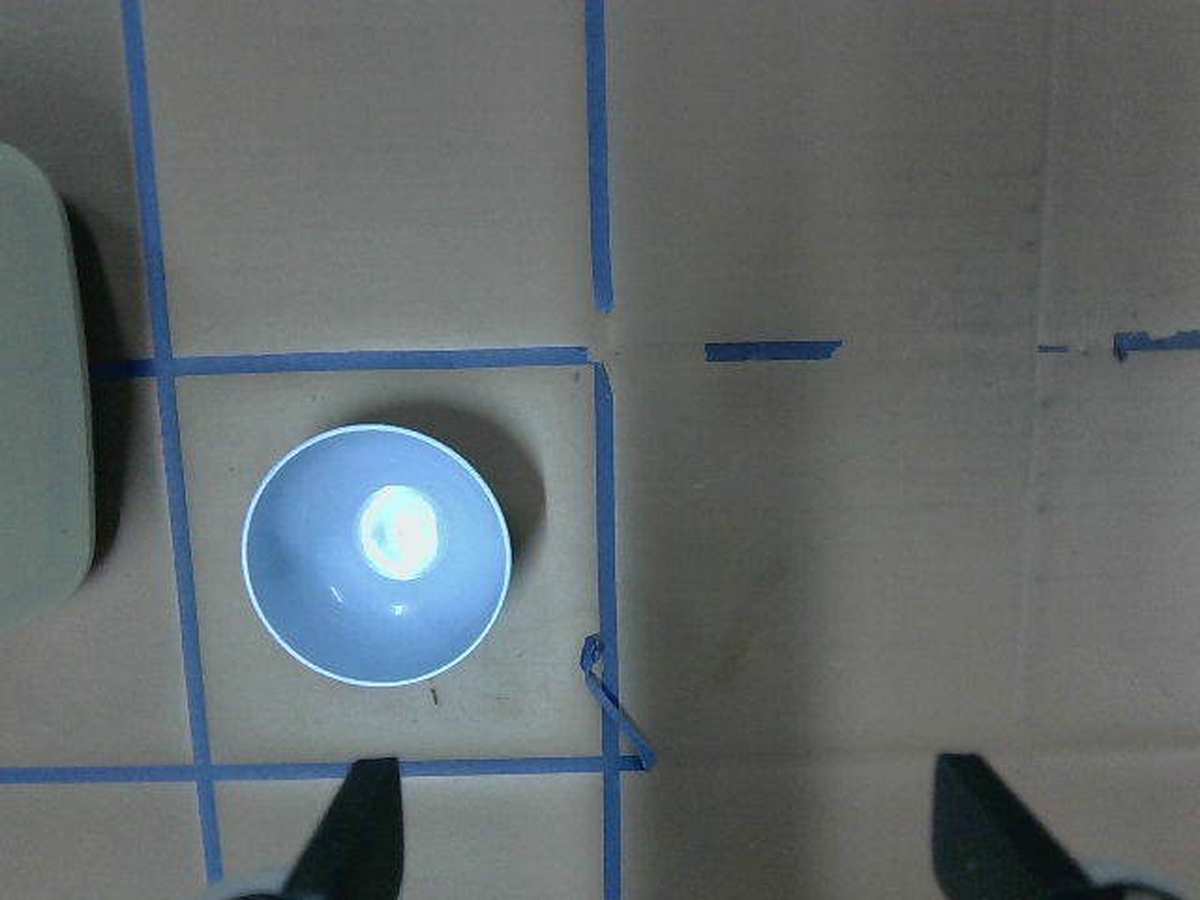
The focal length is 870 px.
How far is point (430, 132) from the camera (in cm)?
45.3
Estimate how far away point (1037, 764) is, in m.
0.505
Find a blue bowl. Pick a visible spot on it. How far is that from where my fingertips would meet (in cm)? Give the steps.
Where the fingertips would meet: pixel (672, 765), depth ~ 16.0 cm
Blue bowl: pixel (377, 552), depth ~ 48.4 cm
Forward = object depth - fingertip depth = 48.4 - 16.0 = 32.4 cm
Right of the fingertips ~ -13.9 cm
Down from the fingertips ~ -0.3 cm
Total distance = sqrt(forward**2 + right**2 + down**2) = sqrt(32.4**2 + (-13.9)**2 + (-0.3)**2) = 35.3 cm
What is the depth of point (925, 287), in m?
0.464
